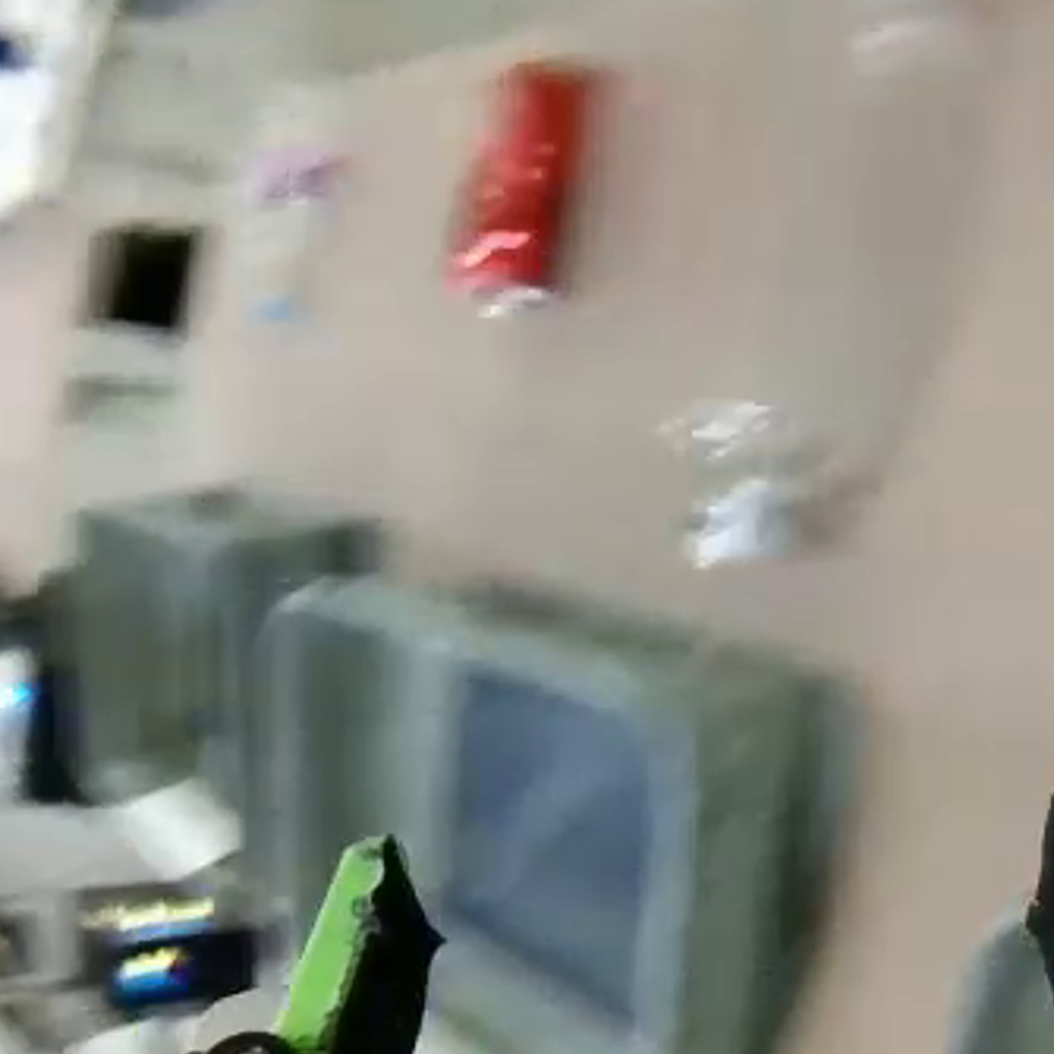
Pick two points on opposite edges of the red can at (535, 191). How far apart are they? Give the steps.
True size ≈ 6.0 cm
Edges: (467, 177), (578, 200)
Size in the image = sqrt((578 - 467)^2 + (200 - 177)^2) = 113 px
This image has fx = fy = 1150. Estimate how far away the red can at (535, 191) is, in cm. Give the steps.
Distance = focal length * true size / size in the image = 1150 * 6.0 / 113 = 61.1 cm
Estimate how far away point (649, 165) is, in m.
0.547
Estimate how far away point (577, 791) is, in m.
0.551
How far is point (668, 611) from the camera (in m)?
0.524
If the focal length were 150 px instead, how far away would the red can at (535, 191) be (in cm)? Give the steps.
Distance = focal length * true size / size in the image = 150 * 6.0 / 113 = 8.0 cm
